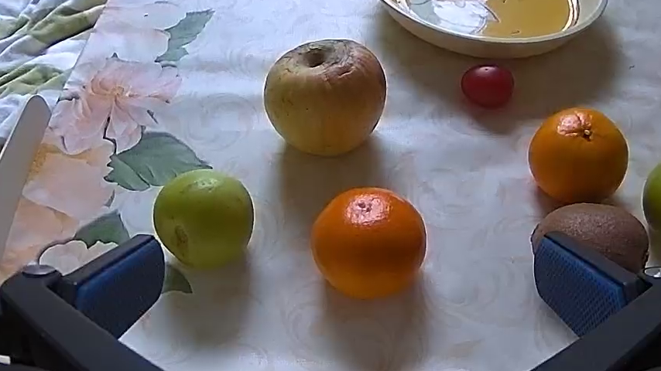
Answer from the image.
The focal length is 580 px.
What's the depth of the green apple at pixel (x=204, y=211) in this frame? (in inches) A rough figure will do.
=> 11
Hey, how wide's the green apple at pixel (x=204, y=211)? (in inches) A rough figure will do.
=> 2
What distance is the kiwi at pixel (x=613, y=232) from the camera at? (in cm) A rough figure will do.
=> 26
